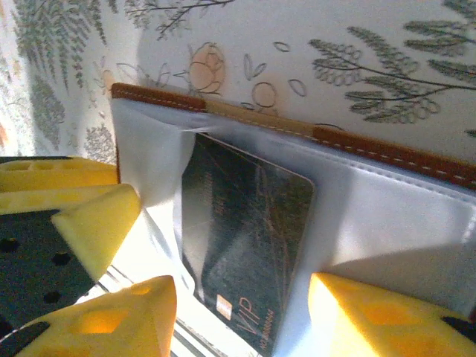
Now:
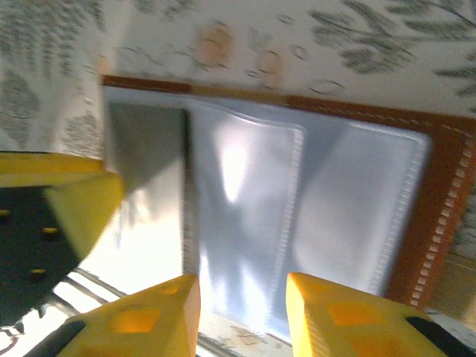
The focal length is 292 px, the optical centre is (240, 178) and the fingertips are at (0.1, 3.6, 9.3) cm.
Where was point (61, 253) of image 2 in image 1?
[73, 275]
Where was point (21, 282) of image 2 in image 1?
[35, 303]
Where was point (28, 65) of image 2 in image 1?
[50, 73]
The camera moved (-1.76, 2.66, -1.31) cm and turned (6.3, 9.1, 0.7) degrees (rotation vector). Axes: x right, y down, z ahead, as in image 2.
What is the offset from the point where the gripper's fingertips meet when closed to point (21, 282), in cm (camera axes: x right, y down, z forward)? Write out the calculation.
Same point in image 1: (35, 303)
Lens distortion: small
With the camera's turn undone = (35, 303) rotated by (-6.3, -9.1, -0.7) degrees = (-58, 369)
Shift in y = 369 − 282 = 87 px
Pixels from centre = 369 − 178 = 191 px
Depth = (focal length × move down − pixels from centre × move ahead) ÷ shift = (292 × 2.66 − 191 × (-1.31)) ÷ 87 = (776.72 − (-250.21)) ÷ 87 = 1026.93 ÷ 87 = 11.8 cm
Right of the camera ≈ -9.0 cm
Down from the camera ≈ 4.3 cm
From the fingertips = (right, down, depth) − fingertips = (-9.0, 4.3, 11.8) − (0.1, 3.6, 9.3) = (-9.1, 0.7, 2.5) cm
Between the fingers? no
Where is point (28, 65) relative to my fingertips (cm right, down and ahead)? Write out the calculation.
Same point in image 1: (50, 73)
Lens distortion: small
With the camera's turn undone = (50, 73) rotated by (-6.3, -9.1, -0.7) degrees = (-17, 100)
Shift in x = -17 − 28 = -45 px
Pixels from centre = -17 − 240 = -257 px
Depth = (focal length × move right − pixels from centre × move ahead) ÷ shift = (292 × (-1.76) − (-257) × (-1.31)) ÷ (-45) = (-513.92 − 336.67) ÷ (-45) = -850.59 ÷ (-45) = 18.9 cm
Right of the camera ≈ -13.9 cm
Down from the camera ≈ -7.5 cm
From the fingertips = (right, down, depth) − fingertips = (-13.9, -7.5, 18.9) − (0.1, 3.6, 9.3) = (-14.0, -11.1, 9.6) cm
Between the fingers? no
